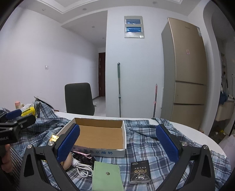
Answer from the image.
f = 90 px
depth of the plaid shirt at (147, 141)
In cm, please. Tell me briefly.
In this image, the depth of the plaid shirt at (147, 141) is roughly 30.2 cm.
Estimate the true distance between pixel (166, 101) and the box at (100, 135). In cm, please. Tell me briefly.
Measured in 3D, the distance from pixel (166, 101) to the box at (100, 135) is 107.8 cm.
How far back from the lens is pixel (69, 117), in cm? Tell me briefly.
From the viewpoint of this photo, pixel (69, 117) is 50.0 cm away.
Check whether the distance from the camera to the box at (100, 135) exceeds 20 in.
no
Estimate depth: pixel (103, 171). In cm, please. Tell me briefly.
The depth of pixel (103, 171) is 16.5 cm.
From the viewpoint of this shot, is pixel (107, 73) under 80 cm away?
no
